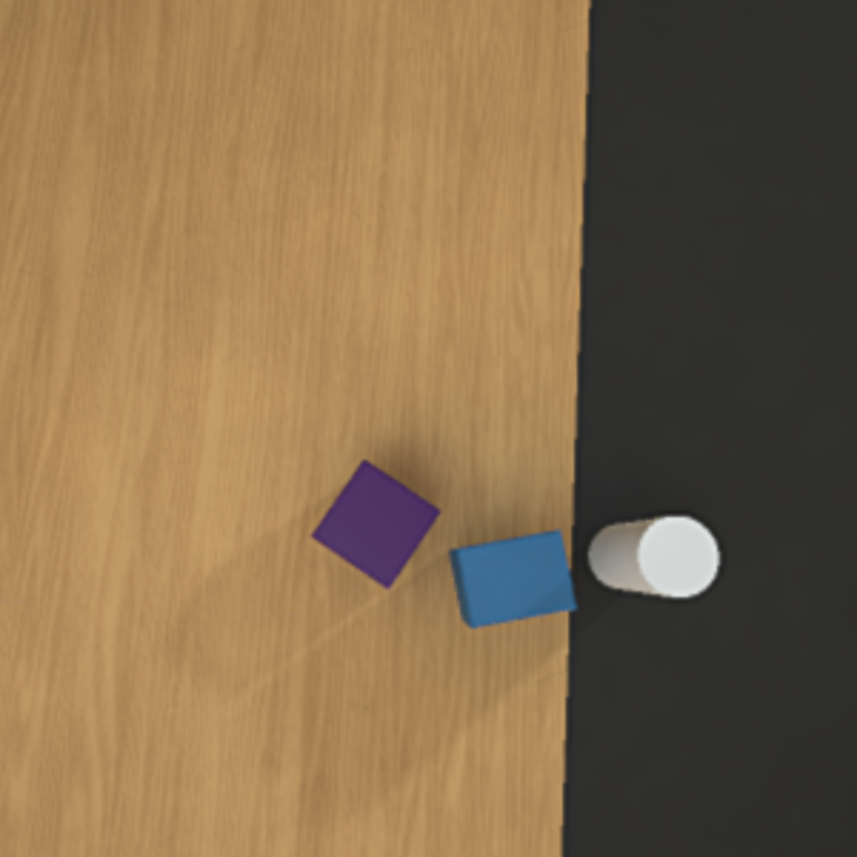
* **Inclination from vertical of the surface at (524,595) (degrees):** 90
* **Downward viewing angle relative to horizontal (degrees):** 80
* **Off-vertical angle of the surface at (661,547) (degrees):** 89
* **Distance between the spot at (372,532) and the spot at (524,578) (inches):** 2.5
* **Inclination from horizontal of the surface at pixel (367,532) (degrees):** 0
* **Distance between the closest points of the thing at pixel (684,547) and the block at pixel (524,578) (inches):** 0.8
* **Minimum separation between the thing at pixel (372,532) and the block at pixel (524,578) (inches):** 0.5
